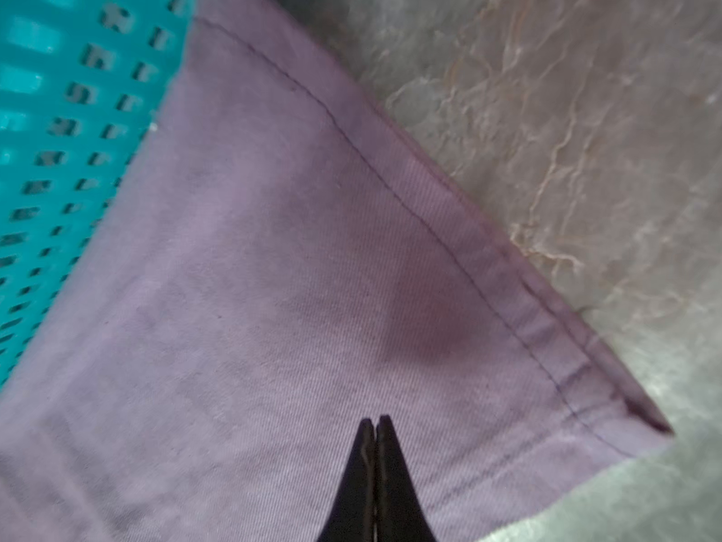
I'm trying to tell which is farther from the camera, the surface at (x=140, y=36) or the trousers at (x=271, y=280). The trousers at (x=271, y=280)
Tell me how far into the scene the teal basket at (x=13, y=142) sits, measured from the camera. A rough figure will do. 0.09 metres
Give me the depth of the surface at (x=592, y=462). A rough figure will do. 0.10 metres
The surface at (x=501, y=449) — depth? A rough figure will do. 0.10 metres
Given the surface at (x=238, y=257) and the surface at (x=721, y=260), return the one closer to the camera. The surface at (x=721, y=260)
Distance of the surface at (x=205, y=448) from the lens? A rough figure will do. 0.14 metres
what is distance of the surface at (x=171, y=170) to the camera
A rough figure will do. 0.12 metres
Please compute the straight-line distance between the surface at (x=501, y=449) and the surface at (x=171, y=170). A rough figure will do. 0.15 metres
